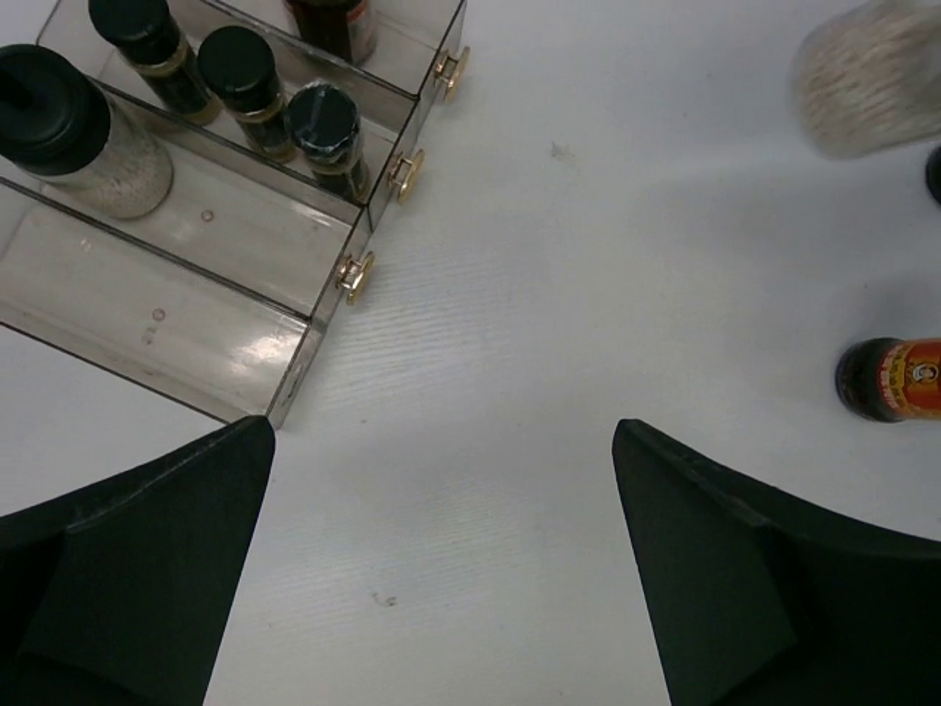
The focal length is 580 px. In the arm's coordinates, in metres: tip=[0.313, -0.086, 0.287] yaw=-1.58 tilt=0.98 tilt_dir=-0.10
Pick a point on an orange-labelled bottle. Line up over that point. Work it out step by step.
Orange-labelled bottle: pixel (896, 380)
Where the gripper would land: (409, 420)
Gap right in the image ≈ 0.335 m
Gap up in the image ≈ 0.029 m
Image right, in the arm's axes = (cos(yaw), sin(yaw)) = (cos(-1.58), sin(-1.58)) = (-0.009, -1.000)
Image up, in the arm's axes = (-sin(yaw), cos(yaw)) = (1.000, -0.009)
Move = gap right × image right + gap up × image up = 0.335 × (-0.009, -1.000) + 0.029 × (1.000, -0.009) = (0.026, -0.335) m
New position = tip + move = (0.313, -0.086) + (0.026, -0.335) = (0.339, -0.421) m
Length of the move = √(0.026² + (-0.335)²) = 0.336 m
Lined up before moving (within 0.02 m)? 0.336 ≥ 0.02, so no
